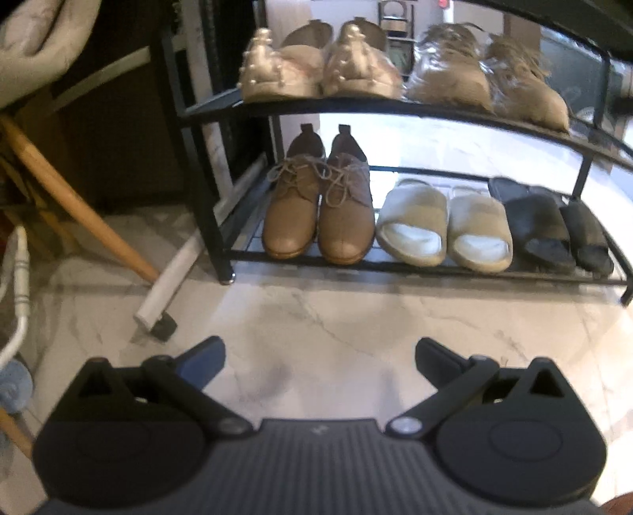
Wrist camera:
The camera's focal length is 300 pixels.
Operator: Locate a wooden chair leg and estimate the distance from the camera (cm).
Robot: x=75, y=198, 28.5 centimeters
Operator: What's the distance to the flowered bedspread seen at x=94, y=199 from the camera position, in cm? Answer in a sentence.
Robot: This image doesn't seem to have a flowered bedspread in it.
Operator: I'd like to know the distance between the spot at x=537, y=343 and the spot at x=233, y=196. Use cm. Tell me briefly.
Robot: Looks like 54.9 centimeters.
